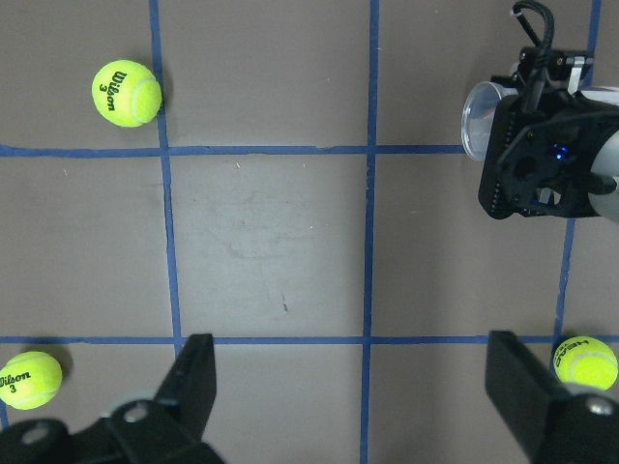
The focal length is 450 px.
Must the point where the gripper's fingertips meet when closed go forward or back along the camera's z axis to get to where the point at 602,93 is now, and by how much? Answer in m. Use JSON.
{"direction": "forward", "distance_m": 0.205}

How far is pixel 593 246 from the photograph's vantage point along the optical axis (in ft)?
1.780

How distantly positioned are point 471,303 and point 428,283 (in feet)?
0.195

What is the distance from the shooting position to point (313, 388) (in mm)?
583

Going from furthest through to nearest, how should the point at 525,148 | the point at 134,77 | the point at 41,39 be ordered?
the point at 41,39, the point at 134,77, the point at 525,148

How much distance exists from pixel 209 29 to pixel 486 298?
17.69 inches

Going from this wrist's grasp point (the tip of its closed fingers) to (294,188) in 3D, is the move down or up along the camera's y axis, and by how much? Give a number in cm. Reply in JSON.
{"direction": "up", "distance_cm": 8.8}

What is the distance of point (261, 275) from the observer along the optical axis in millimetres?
552

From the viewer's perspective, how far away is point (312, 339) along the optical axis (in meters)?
0.569

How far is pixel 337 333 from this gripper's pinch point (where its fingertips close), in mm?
418

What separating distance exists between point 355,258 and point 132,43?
0.350 m

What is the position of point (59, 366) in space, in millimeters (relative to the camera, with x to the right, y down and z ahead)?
(-323, 171, 565)

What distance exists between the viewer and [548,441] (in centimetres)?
8.0

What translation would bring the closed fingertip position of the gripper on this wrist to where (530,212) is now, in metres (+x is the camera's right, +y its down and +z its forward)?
(0.147, -0.052, 0.177)

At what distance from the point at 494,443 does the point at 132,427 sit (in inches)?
24.50

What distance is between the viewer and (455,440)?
23.51 inches

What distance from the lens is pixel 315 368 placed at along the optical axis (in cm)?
57.7

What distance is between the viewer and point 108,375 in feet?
1.904

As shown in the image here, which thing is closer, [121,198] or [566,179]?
[566,179]

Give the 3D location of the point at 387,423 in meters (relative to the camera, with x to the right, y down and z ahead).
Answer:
(0.092, 0.253, 0.593)

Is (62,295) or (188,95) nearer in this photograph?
(188,95)

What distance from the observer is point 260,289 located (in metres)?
0.556

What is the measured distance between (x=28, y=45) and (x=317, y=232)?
1.257 feet

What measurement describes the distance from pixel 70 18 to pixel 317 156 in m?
0.308

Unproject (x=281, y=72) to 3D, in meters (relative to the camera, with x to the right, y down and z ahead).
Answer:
(-0.039, -0.176, 0.503)

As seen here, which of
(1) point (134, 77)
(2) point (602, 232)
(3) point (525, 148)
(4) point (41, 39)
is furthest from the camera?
(2) point (602, 232)
